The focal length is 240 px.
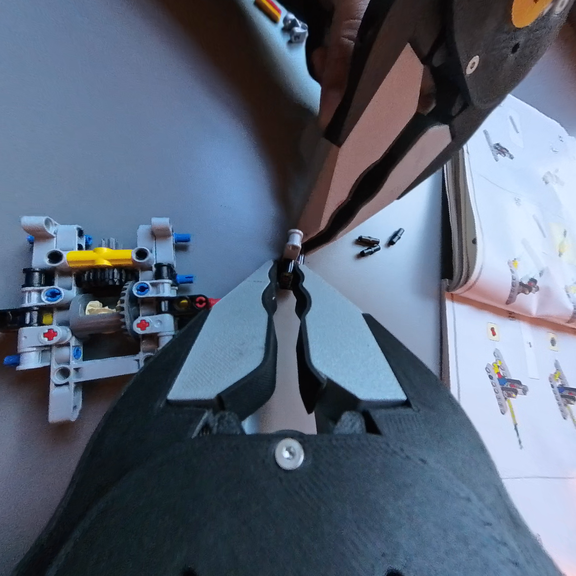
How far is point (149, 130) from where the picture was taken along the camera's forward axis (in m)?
0.148

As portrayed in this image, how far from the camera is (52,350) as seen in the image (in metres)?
0.101

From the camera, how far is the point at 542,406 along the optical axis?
0.654ft

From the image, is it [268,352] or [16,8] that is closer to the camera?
[268,352]

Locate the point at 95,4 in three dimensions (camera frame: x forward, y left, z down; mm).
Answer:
(151, 121, -177)

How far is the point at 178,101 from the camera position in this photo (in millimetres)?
157

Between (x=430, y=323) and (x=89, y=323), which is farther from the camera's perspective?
(x=430, y=323)

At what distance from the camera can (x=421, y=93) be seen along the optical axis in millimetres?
124

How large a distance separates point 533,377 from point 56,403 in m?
0.318

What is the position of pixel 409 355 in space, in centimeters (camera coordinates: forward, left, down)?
(7.7, -3.9, 2.1)

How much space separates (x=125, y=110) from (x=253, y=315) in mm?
154

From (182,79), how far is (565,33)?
58.5cm

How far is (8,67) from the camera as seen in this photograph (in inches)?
5.12

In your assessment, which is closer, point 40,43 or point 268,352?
point 268,352

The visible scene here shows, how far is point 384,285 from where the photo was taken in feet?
0.591

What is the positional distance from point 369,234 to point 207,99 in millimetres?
147

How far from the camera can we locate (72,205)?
0.128m
